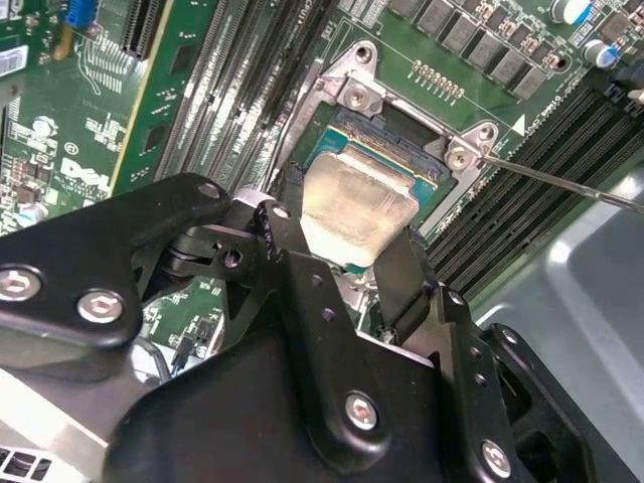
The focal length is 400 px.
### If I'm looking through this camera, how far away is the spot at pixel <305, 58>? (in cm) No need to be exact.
Approximately 14 cm.

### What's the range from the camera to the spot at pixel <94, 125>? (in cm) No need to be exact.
Roughly 15 cm.

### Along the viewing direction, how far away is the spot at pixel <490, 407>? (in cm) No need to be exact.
8 cm or so.

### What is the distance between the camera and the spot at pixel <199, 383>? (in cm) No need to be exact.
Maybe 6 cm.

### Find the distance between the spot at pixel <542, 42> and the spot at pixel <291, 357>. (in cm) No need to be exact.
They're about 13 cm apart.

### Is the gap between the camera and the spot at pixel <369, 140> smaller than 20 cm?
yes

